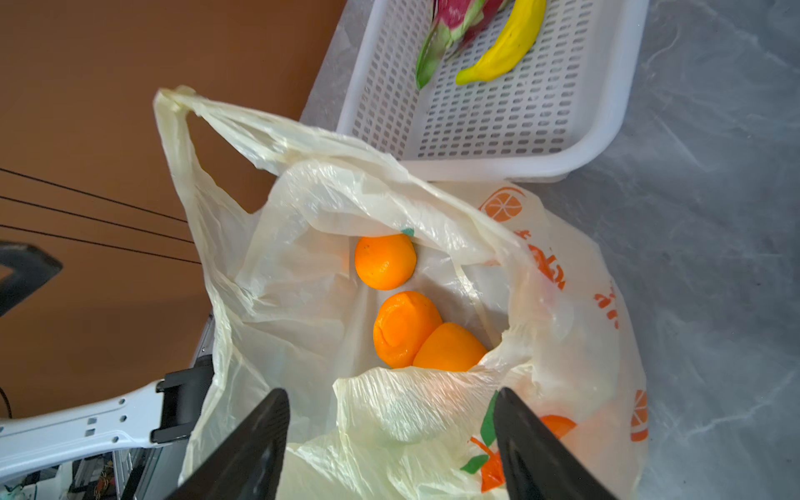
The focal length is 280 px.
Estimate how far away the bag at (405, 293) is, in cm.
20.0
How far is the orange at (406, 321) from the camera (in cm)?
27.6
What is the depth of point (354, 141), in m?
0.167
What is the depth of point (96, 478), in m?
0.818
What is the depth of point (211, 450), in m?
0.212
